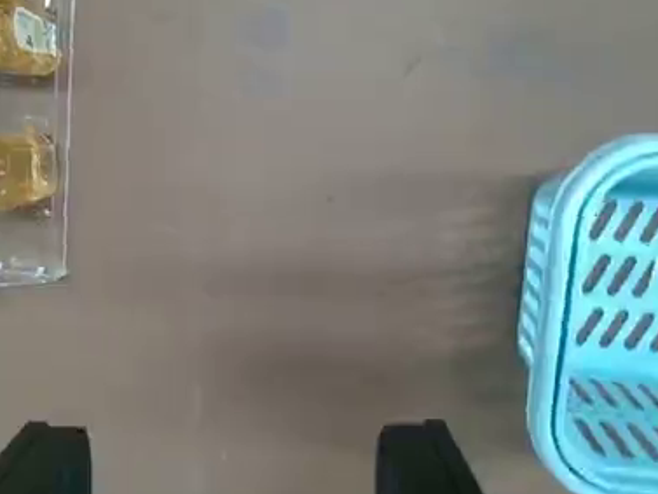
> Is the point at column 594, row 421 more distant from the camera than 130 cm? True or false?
false
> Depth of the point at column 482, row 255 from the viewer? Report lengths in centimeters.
The point at column 482, row 255 sits about 59.8 cm away.
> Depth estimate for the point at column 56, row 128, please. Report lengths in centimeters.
The point at column 56, row 128 sits about 57.9 cm away.
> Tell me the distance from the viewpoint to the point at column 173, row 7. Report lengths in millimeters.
The camera is 561 mm from the point at column 173, row 7.
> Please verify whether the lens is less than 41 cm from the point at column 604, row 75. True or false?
false
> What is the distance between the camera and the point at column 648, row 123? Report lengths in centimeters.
It's about 57.8 cm away.
